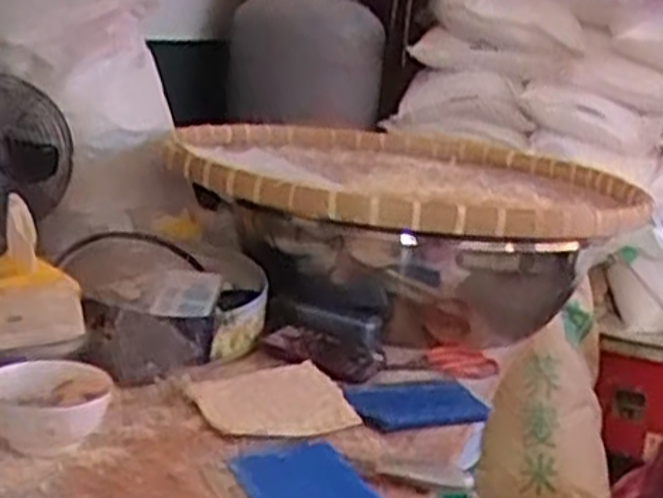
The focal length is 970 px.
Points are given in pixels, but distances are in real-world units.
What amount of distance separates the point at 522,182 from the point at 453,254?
30.2 cm

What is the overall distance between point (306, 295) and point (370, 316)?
0.291 ft

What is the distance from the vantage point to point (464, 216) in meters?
1.062

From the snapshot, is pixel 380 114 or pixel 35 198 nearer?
pixel 35 198

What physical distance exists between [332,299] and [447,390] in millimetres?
200

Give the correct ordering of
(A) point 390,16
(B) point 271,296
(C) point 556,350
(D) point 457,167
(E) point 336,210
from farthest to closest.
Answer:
(A) point 390,16 > (C) point 556,350 > (D) point 457,167 > (B) point 271,296 > (E) point 336,210

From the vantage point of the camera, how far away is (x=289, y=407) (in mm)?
1020

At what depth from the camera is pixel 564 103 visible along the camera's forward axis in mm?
2056

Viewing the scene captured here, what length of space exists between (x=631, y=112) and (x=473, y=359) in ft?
3.644

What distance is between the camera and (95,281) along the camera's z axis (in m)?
1.288

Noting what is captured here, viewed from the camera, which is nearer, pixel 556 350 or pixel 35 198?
pixel 35 198

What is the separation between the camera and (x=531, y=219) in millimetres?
1088

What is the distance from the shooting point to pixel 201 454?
3.017 feet

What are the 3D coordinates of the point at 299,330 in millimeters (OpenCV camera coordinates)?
(-39, 102, 1198)

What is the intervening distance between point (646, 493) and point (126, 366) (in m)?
0.791

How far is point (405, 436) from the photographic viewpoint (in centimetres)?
98.4

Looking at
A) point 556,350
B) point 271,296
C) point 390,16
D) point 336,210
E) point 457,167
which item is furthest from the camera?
point 390,16

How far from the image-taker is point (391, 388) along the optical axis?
1.111 metres

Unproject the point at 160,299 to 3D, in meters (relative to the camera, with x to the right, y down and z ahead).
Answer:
(-0.215, 0.064, 1.219)

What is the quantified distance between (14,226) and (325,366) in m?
0.387

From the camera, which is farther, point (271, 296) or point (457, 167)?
point (457, 167)

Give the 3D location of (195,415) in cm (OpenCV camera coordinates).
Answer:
(-14.2, 17.4, 101.1)

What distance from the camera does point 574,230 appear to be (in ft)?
3.661
